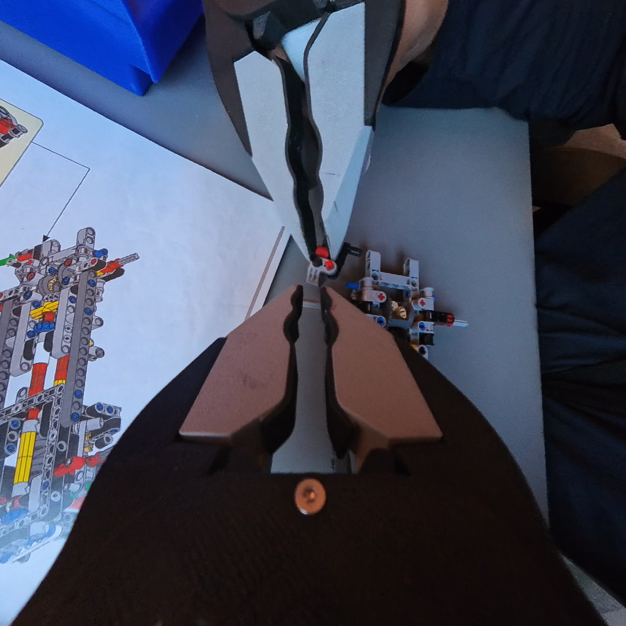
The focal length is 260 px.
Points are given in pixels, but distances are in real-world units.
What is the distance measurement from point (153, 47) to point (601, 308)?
333 mm

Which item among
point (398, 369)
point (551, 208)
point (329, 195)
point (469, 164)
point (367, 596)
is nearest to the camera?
point (367, 596)

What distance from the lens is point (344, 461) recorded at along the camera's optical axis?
0.560ft

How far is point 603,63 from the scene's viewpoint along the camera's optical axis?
22.7 centimetres

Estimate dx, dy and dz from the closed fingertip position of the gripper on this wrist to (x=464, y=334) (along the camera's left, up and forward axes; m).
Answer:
(-0.127, -0.033, 0.067)

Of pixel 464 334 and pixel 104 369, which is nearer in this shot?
pixel 104 369

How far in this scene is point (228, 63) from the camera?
12.7cm

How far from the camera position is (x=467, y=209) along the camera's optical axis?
0.790 feet

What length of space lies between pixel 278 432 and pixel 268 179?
0.411 feet

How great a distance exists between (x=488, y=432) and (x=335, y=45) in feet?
0.49

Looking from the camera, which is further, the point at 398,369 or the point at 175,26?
the point at 175,26

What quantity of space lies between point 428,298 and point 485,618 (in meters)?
0.16

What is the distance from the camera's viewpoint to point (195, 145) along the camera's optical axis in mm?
171

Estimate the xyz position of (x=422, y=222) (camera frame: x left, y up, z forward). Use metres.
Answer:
(-0.093, 0.077, 0.222)

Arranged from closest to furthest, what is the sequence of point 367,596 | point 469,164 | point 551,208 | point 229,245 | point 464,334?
point 367,596, point 229,245, point 464,334, point 469,164, point 551,208

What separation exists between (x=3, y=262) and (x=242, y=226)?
120 mm

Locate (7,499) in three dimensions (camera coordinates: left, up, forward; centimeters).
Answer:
(13.8, -8.4, 11.9)

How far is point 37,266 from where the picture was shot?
135mm

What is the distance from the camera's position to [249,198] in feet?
0.58

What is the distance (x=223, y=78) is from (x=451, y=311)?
0.708ft

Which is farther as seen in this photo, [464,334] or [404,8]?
[464,334]

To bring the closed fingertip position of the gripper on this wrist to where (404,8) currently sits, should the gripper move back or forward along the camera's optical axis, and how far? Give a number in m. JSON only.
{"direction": "back", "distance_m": 0.051}

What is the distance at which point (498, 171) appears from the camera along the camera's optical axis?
26.1 centimetres

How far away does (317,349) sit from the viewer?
17.9 centimetres

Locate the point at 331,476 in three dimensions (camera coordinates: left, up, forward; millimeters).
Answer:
(-4, -33, 53)

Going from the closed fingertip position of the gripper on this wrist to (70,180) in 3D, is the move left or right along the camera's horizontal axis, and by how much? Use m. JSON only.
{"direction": "left", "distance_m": 0.134}

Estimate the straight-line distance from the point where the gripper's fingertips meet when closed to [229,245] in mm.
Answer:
62
